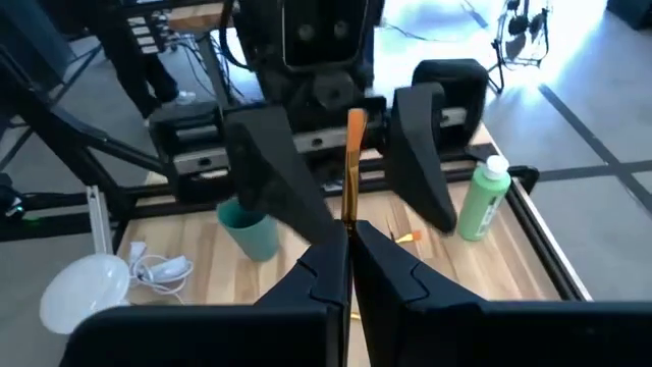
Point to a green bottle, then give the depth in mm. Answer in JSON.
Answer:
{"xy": [484, 208], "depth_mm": 493}

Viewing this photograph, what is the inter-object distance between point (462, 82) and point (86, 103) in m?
3.227

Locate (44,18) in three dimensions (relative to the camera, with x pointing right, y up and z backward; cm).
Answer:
(-241.5, 138.6, -283.0)

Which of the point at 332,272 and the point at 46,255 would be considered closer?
the point at 332,272

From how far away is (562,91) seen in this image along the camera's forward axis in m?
2.227

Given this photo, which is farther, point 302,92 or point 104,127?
point 104,127

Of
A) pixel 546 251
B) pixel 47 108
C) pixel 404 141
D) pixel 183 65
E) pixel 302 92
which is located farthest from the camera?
pixel 183 65

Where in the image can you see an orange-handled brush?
(350, 174)

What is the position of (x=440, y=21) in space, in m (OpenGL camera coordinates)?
(1.089, 1.481, -3.090)

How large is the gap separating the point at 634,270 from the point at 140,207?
1.820 m

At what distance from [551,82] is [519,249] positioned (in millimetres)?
2329

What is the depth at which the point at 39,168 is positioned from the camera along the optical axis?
2179mm

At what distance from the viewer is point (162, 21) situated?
1432 mm

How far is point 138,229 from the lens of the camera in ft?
2.109

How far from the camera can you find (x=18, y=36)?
98.25 inches

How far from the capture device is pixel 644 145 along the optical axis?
5.999ft

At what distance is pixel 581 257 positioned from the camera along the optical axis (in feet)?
4.639

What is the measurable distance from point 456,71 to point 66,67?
3838mm

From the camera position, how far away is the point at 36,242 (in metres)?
0.659
